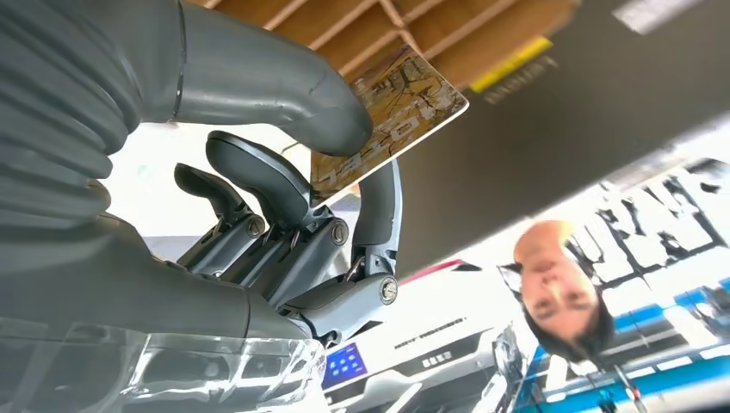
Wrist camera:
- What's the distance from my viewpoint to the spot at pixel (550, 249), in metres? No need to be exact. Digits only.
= 0.78
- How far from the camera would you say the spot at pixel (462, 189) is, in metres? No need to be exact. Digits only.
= 0.30
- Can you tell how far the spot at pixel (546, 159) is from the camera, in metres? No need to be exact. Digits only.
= 0.27
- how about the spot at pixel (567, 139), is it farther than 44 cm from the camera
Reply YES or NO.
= NO.
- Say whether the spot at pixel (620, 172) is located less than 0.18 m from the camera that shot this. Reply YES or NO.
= NO.
